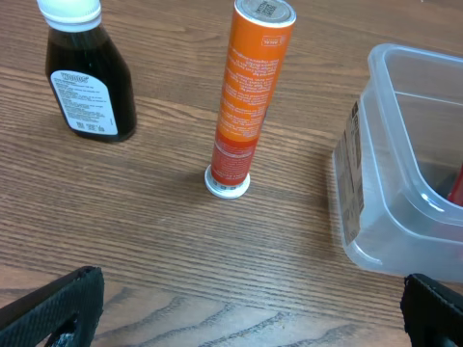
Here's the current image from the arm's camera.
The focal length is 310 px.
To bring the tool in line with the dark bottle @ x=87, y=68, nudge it left.
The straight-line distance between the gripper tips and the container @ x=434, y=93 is 21.2 centimetres.
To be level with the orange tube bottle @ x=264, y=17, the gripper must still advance 7.4 centimetres.
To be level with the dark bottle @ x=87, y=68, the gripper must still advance 12.5 centimetres.
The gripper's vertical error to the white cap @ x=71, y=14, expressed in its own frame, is 7.6 centimetres up.
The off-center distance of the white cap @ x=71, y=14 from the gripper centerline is 9.4 centimetres to the left.
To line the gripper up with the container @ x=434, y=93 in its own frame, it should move 13.5 centimetres to the right and 2.5 centimetres up.
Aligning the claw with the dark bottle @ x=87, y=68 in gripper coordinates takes 9.9 centimetres to the left and 4.7 centimetres up.
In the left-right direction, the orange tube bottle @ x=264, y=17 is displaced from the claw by 0.6 centimetres to the right.
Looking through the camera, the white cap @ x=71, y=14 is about 16.3 centimetres away.
